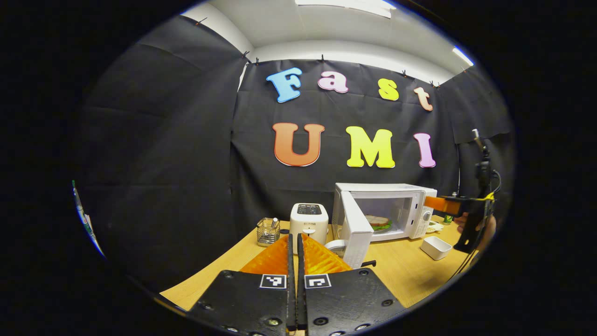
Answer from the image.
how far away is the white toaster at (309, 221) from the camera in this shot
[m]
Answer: About 0.426 metres
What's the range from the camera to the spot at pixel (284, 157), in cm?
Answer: About 89.7 centimetres
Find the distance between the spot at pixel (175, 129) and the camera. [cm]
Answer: About 50.2 centimetres
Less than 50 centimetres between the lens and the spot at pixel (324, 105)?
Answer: No
